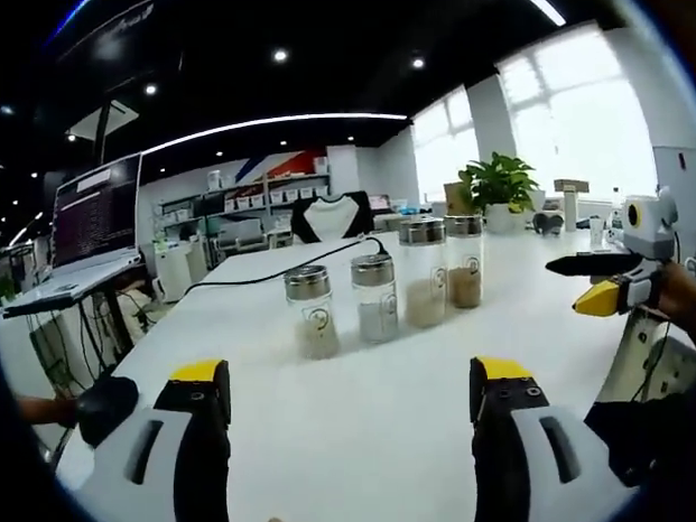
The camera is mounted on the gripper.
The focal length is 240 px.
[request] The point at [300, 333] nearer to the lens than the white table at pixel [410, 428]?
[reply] Nope.
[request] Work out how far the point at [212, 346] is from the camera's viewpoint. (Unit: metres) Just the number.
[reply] 0.253
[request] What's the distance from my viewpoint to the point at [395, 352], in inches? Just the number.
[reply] 8.7
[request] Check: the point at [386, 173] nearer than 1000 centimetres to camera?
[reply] Yep.
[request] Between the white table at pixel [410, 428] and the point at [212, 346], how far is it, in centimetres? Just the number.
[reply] 25.1
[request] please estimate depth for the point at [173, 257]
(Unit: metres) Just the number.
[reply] 2.549
